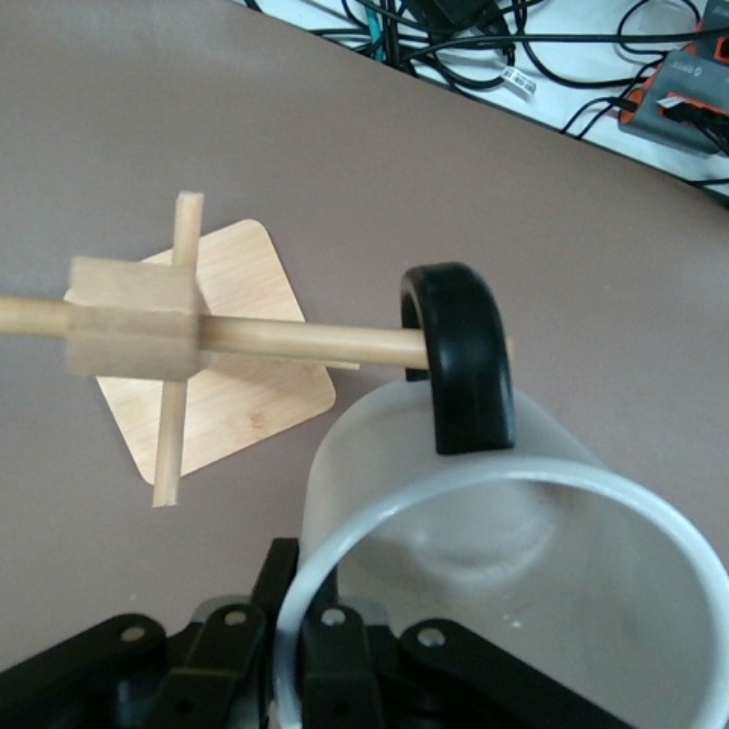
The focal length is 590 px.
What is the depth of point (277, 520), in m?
0.470
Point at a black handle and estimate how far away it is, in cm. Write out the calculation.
Location: (445, 299)
Edges: (446, 263), (467, 451)
Apparent span = sqrt((467 - 446)**2 + (451 - 263)**2) = 189 px
Actual span ~ 4.0 cm
Distance from the camera = focal length * actual span / apparent span = 590 * 4.0 / 189 = 12.5 cm
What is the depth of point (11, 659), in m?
0.436
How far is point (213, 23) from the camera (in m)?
0.456
